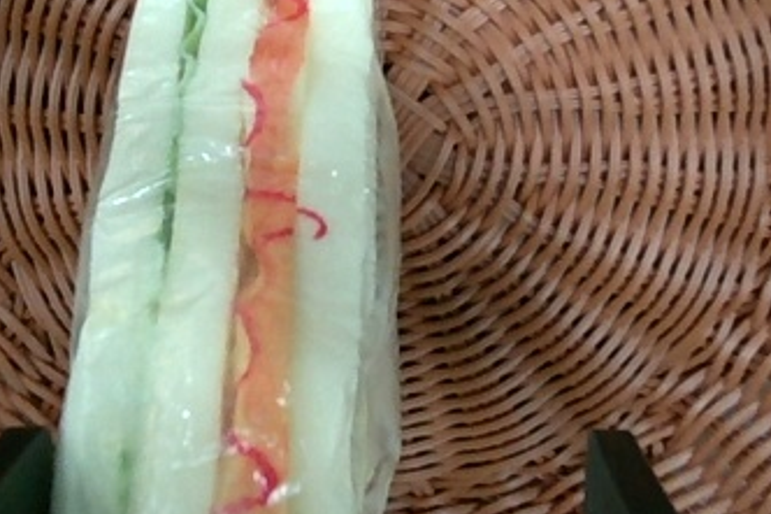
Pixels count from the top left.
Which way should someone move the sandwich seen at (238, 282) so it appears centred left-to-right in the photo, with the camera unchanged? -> right
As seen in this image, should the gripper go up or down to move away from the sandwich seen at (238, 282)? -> down
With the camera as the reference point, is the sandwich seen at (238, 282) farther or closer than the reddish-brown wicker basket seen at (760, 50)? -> closer
